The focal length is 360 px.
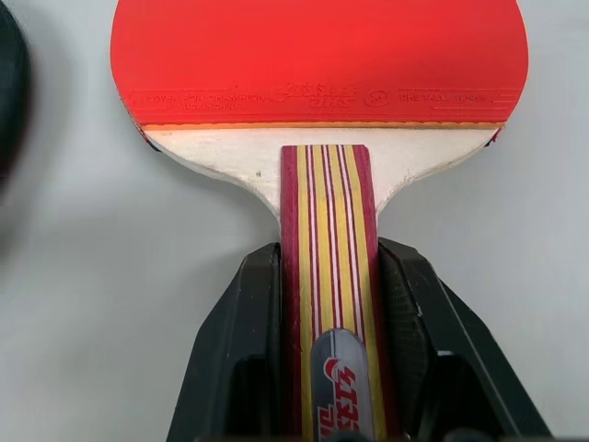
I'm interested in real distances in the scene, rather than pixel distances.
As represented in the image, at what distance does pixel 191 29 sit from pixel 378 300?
10.1cm

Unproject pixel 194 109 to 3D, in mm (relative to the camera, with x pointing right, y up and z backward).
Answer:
(-29, 34, -108)

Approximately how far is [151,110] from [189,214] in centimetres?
3.7

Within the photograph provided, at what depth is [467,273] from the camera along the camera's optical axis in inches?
4.54

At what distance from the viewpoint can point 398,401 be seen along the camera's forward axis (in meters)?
0.069

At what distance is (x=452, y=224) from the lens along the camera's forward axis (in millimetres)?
123

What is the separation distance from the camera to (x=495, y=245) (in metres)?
0.119

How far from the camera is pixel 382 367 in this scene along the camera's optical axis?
0.238 ft

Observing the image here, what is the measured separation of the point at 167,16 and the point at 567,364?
16.2 centimetres

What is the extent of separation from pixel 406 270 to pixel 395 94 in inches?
2.48

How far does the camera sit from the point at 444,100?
110 millimetres

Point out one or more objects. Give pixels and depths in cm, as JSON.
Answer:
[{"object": "table tennis paddle", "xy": [318, 111], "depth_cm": 10.8}]

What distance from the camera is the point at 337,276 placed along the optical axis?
80 millimetres

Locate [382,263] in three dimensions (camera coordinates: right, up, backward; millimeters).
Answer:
(21, -10, -82)

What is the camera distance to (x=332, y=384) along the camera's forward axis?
0.068 meters
